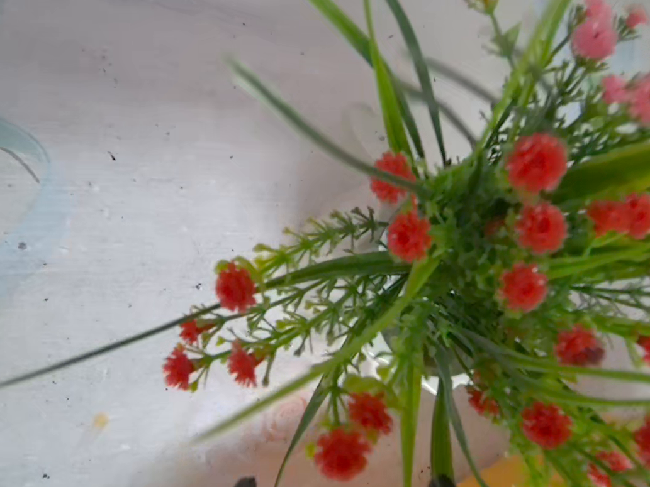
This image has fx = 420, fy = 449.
[INFO] depth of the spot at pixel (106, 412): 197 mm
[INFO] the spot at pixel (61, 165) range from camera: 197 mm
[INFO] direct distance the spot at pixel (237, 467)–the spot at pixel (119, 117): 169 mm
[INFO] the spot at pixel (119, 117) distance to camera: 205 mm
[INFO] line length the spot at pixel (122, 350) to the spot at pixel (106, 412): 27 mm
